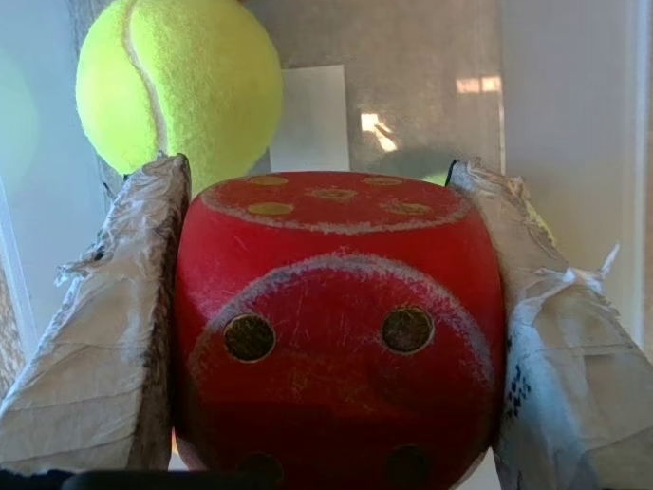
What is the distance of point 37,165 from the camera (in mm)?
243

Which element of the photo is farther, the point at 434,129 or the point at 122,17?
the point at 434,129

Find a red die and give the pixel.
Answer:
(337, 328)

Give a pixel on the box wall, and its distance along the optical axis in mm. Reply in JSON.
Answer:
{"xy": [569, 61], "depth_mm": 255}

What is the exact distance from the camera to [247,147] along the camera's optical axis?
201mm

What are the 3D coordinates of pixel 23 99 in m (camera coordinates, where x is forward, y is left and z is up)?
(0.236, 0.124, 0.059)

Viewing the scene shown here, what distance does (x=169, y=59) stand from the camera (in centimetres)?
18.2

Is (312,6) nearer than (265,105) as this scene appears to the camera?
No

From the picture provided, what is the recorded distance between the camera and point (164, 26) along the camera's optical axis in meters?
0.178

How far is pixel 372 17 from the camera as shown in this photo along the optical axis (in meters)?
0.241

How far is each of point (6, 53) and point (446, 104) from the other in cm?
18.0

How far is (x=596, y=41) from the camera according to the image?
0.836 feet

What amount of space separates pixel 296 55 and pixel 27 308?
159 millimetres

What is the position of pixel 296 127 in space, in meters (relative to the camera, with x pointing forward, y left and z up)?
(0.246, 0.013, 0.047)

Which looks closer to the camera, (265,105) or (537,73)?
(265,105)

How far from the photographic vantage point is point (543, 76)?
0.254m

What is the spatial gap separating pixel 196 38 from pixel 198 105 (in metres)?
0.021

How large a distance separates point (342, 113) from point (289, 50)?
0.033 m

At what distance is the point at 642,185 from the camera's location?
10.73 inches
